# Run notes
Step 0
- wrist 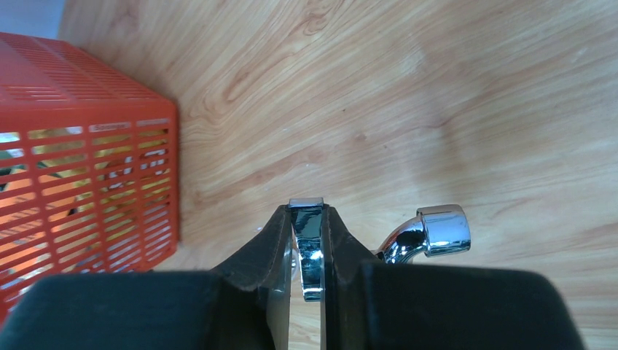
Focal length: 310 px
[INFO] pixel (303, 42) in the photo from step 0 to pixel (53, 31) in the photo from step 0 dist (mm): 673
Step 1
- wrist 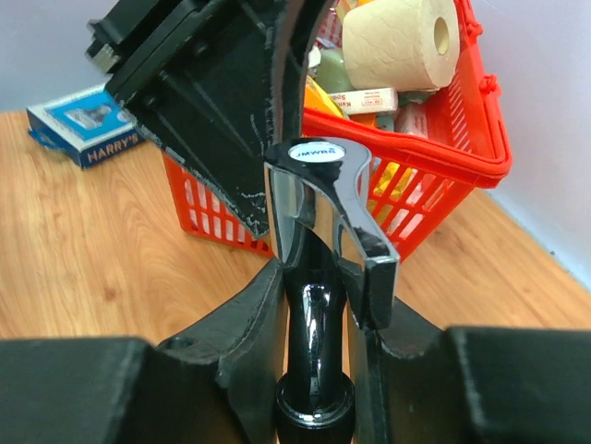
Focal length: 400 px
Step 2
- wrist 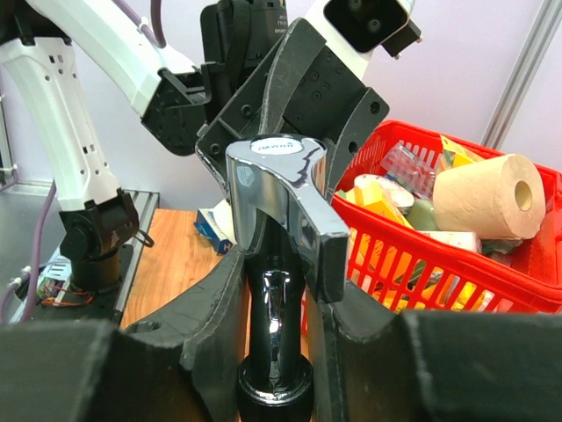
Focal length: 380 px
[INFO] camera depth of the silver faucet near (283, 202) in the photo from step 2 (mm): 93
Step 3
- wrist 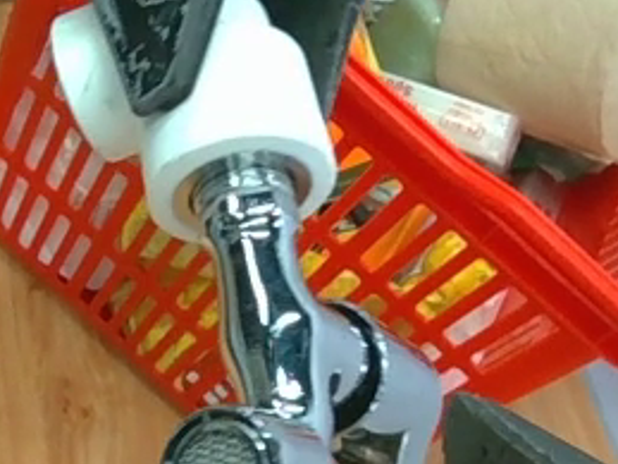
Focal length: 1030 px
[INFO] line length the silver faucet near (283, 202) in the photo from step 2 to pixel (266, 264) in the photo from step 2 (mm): 23
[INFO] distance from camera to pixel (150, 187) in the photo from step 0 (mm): 413
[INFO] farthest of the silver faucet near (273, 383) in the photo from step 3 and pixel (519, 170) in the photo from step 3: pixel (519, 170) in the photo from step 3
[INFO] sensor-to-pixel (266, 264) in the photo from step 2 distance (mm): 108
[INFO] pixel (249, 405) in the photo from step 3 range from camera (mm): 174
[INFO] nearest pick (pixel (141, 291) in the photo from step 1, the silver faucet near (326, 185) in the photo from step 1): silver faucet near (326, 185) in the photo from step 1
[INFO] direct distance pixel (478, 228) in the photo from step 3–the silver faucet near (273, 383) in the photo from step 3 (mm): 228
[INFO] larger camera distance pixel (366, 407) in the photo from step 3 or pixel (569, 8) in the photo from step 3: pixel (569, 8) in the photo from step 3
